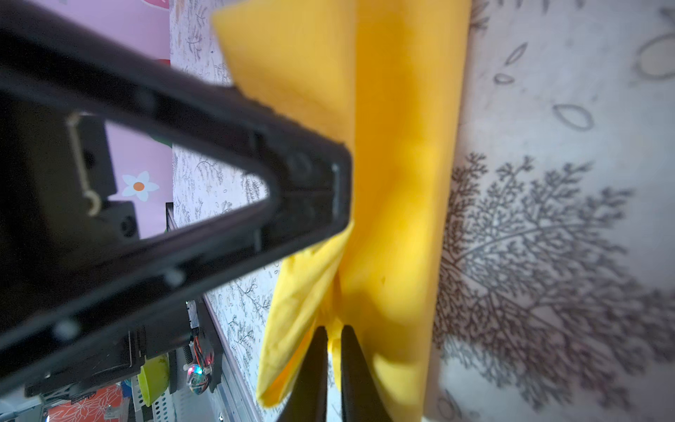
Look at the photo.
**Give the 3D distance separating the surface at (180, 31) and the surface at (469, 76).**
It comes to 44 cm.

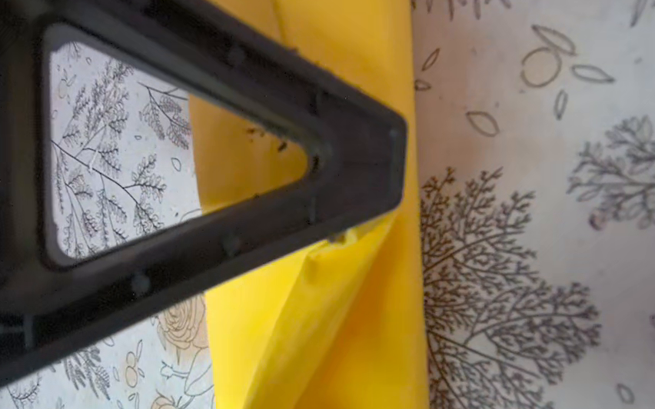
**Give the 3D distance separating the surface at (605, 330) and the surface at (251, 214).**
It comes to 7 cm.

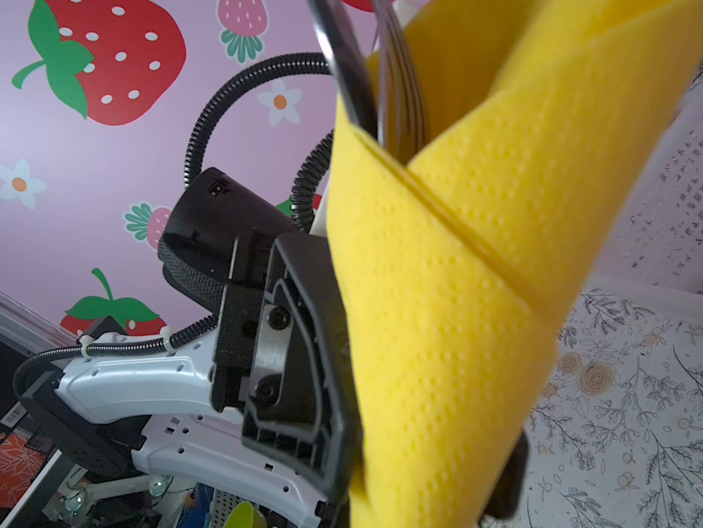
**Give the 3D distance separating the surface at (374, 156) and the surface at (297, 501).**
It comes to 40 cm.

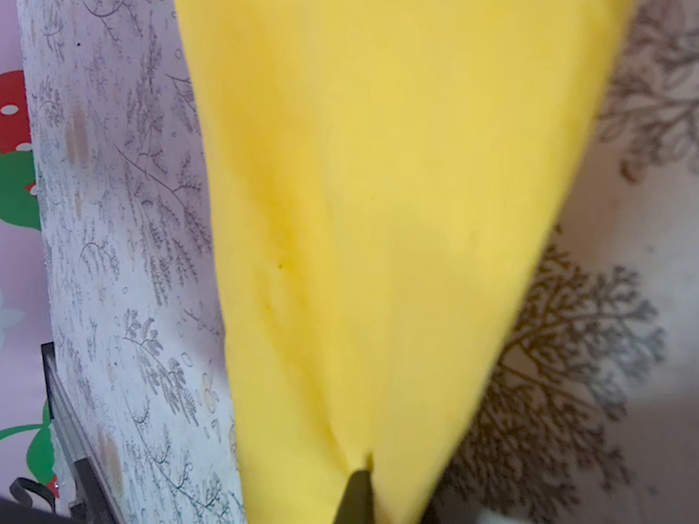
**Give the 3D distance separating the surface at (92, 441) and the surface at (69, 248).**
It comes to 14 cm.

